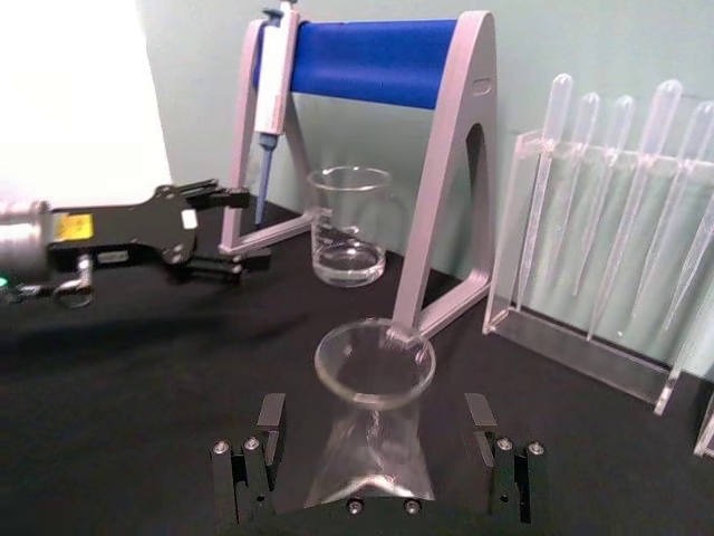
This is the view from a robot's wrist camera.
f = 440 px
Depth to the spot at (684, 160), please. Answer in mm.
Roughly 294mm.
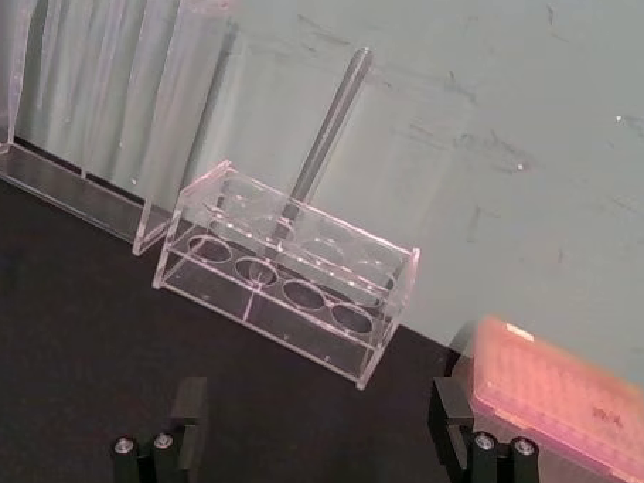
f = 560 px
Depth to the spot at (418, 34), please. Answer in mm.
Roughly 358mm.
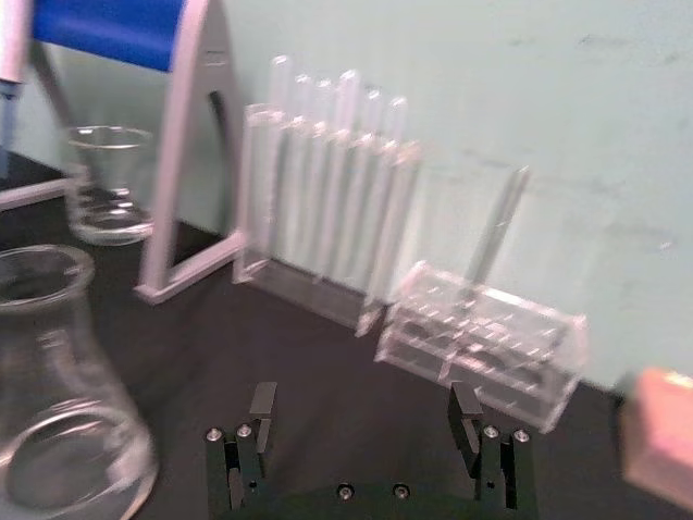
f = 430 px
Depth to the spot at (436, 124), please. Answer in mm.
Roughly 392mm.
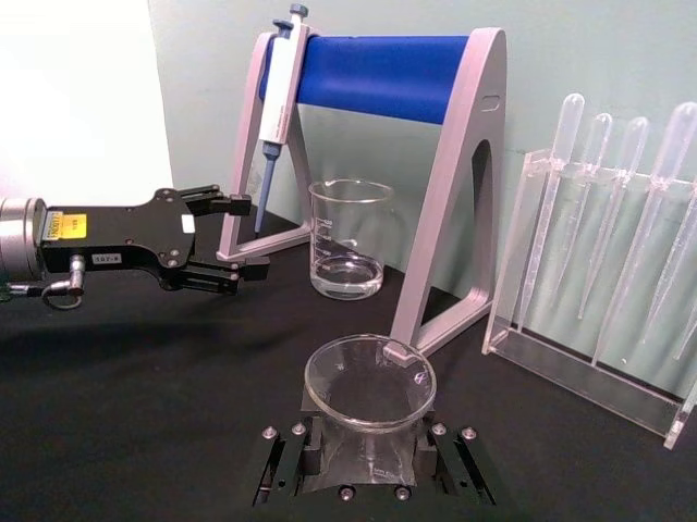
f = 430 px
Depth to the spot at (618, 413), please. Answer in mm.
Roughly 337mm.
